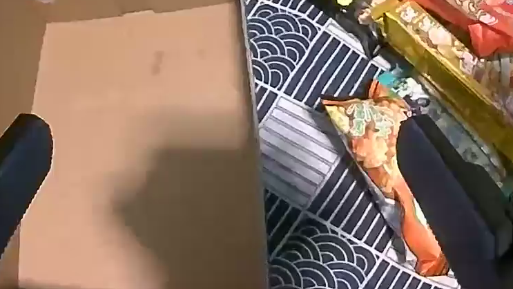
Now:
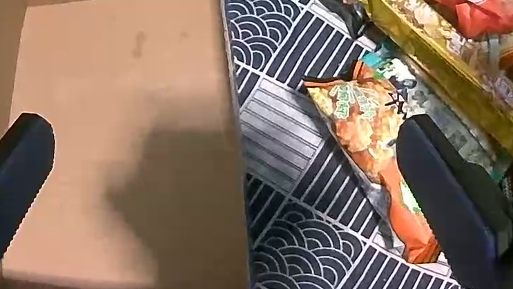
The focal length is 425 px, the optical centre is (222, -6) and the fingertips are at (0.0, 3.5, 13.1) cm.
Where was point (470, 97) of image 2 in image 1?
[482, 114]
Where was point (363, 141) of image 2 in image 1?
[378, 158]
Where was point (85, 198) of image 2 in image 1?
[103, 210]
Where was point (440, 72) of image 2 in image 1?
[453, 90]
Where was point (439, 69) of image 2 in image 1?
[452, 88]
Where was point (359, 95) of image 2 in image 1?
[374, 113]
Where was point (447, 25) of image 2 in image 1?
[459, 45]
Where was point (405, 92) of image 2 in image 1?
[419, 110]
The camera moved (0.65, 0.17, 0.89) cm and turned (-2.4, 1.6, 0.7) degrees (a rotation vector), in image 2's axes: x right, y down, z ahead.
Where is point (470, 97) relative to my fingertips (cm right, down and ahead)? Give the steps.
Match in image 1: (482, 114)
Lens distortion: too large to triangulate
Depth by eye: about 27.3 cm
Right of the camera: about 18.6 cm
Down from the camera: about 7.7 cm
Offset = (right, down, depth) - fingertips = (18.6, 7.7, 27.3) - (0.0, 3.5, 13.1) = (18.6, 4.2, 14.2) cm
Would closing now pinch that exact spot? no
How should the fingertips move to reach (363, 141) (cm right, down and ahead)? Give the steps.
Match in image 1: (378, 158)
Lens distortion: too large to triangulate
Depth by eye: about 25.2 cm
Right of the camera: about 9.1 cm
Down from the camera: about 9.5 cm
Offset = (right, down, depth) - fingertips = (9.1, 9.5, 25.2) - (0.0, 3.5, 13.1) = (9.1, 6.0, 12.1) cm
Would closing now pinch that exact spot? no
